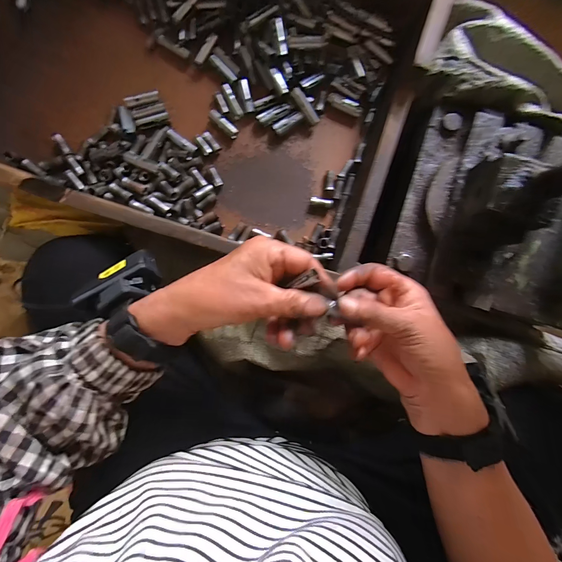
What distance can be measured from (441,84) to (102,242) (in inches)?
16.85

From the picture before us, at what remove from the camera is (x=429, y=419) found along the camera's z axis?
0.814 ft

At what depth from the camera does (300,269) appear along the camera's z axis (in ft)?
0.786

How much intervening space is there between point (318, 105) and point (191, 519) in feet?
1.388

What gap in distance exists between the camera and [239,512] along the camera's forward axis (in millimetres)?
241

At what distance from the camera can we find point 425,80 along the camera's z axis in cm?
33.7

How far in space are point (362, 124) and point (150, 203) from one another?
10.58 inches

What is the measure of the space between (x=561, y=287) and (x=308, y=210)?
11.50 inches

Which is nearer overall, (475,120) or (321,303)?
(321,303)

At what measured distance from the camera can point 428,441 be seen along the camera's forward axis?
252 mm

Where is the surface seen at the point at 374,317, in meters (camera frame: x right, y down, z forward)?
(0.075, 0.029, 0.237)

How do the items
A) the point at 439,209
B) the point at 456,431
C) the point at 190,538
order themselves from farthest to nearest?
the point at 439,209 > the point at 456,431 > the point at 190,538

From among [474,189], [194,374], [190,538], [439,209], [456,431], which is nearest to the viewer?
[190,538]

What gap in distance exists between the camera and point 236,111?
343mm

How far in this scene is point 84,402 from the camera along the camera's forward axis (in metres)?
0.229

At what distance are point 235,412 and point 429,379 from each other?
264 mm

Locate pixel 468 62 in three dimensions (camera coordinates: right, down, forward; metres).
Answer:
(0.200, -0.233, 0.316)

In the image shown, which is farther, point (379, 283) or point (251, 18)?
point (251, 18)

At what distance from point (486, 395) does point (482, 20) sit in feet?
1.285

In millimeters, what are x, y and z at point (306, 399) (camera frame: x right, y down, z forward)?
(67, 314, 783)

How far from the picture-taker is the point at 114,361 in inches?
9.03

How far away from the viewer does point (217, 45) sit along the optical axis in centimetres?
33.4

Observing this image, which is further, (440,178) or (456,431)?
(440,178)
